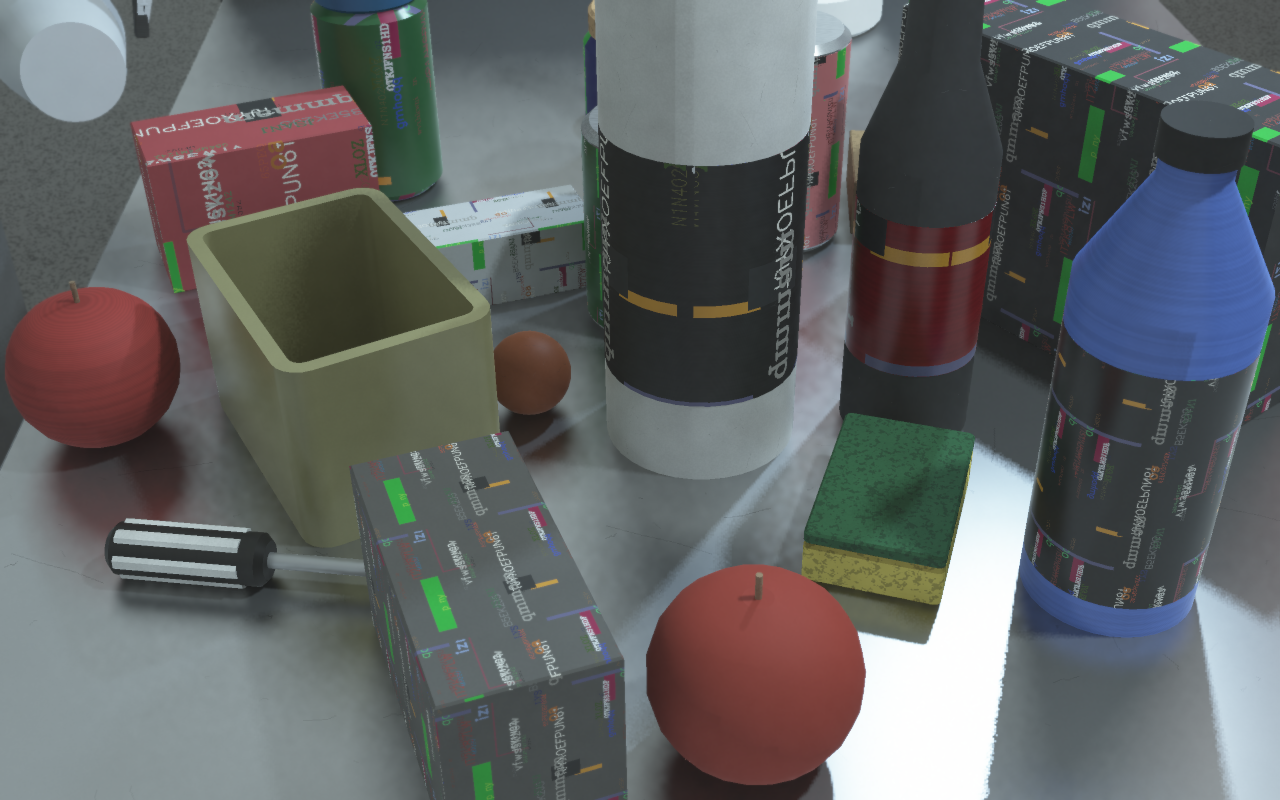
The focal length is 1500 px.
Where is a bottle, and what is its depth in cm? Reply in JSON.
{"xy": [1150, 387], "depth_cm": 52.4}
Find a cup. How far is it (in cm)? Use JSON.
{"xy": [63, 55], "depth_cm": 83.9}
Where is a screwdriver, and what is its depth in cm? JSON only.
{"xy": [207, 555], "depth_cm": 60.6}
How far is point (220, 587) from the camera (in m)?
0.619
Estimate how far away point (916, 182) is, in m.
0.617
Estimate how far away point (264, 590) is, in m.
0.618
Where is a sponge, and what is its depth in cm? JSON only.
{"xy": [889, 508], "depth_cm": 61.5}
